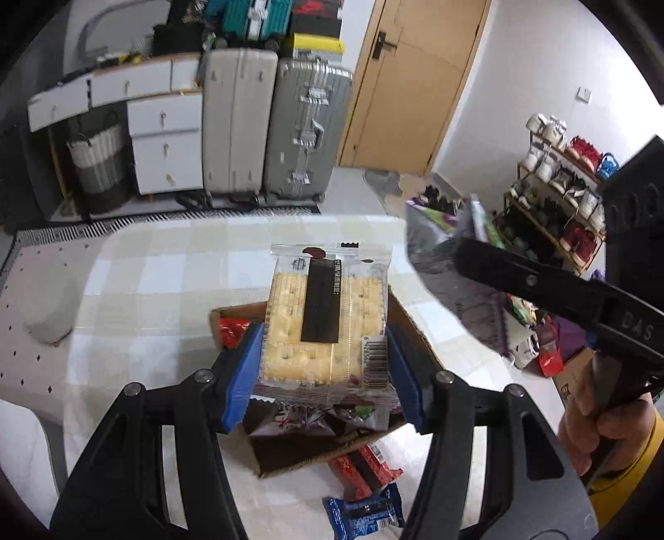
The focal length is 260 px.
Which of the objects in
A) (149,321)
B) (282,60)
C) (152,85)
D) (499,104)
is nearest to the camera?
(149,321)

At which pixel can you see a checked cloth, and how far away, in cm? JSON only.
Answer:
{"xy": [166, 290], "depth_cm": 34.4}

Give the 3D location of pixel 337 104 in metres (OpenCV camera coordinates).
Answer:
(0.054, -0.708, 1.002)

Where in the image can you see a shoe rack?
(560,191)

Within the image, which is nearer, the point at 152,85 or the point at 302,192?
the point at 152,85

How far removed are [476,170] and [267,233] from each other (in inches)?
75.10

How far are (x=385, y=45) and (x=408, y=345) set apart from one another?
185.0cm

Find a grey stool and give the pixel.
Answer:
(50,307)

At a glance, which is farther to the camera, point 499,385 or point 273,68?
point 273,68

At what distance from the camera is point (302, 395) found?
0.337 ft

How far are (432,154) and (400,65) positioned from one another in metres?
0.894

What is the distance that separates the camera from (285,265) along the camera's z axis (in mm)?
138

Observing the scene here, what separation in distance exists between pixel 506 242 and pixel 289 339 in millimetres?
1593

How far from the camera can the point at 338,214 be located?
54.07 inches

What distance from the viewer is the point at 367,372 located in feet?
0.331

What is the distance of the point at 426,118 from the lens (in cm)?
169.9

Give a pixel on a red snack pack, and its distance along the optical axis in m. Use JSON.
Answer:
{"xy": [365, 467], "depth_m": 0.208}

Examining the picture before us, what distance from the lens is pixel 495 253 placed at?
9.6cm

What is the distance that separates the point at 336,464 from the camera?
0.215 m

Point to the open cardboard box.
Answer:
(407, 322)

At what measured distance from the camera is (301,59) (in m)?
0.878

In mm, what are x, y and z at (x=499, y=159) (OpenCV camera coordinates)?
(1291, -748, 1459)
